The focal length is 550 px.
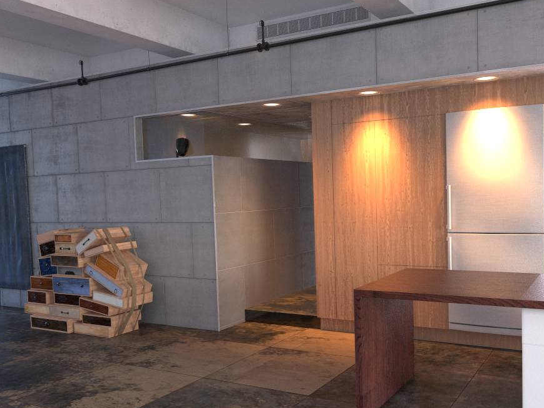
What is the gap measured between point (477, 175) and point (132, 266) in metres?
4.15

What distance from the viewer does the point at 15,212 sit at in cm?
881

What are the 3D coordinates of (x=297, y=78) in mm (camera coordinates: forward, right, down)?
(6081, 281, -1363)

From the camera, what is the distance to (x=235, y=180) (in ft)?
23.4

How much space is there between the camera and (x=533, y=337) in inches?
132

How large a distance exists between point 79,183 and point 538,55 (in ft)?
20.1

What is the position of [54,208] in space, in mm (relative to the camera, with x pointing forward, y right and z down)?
(8374, -3166, 65)

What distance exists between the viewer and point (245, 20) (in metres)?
7.50

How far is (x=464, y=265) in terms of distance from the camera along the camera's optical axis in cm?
557

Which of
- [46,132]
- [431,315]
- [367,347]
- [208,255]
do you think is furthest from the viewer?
[46,132]

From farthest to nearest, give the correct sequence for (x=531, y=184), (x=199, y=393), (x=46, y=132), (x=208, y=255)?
1. (x=46, y=132)
2. (x=208, y=255)
3. (x=531, y=184)
4. (x=199, y=393)

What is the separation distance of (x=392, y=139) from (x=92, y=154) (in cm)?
422

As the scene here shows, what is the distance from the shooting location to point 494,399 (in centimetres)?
416

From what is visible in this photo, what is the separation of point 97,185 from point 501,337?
554 centimetres

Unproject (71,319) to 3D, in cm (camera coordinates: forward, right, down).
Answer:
(708, -250, 145)

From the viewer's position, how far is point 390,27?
5.49 m

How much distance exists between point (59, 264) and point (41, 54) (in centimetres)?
345

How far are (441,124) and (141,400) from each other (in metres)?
3.91

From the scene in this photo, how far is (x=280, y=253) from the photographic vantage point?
8.00 m

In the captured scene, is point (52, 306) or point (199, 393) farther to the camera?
point (52, 306)

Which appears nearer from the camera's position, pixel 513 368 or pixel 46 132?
pixel 513 368

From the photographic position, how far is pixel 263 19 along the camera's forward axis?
24.5ft

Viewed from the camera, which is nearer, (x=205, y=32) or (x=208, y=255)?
(x=208, y=255)
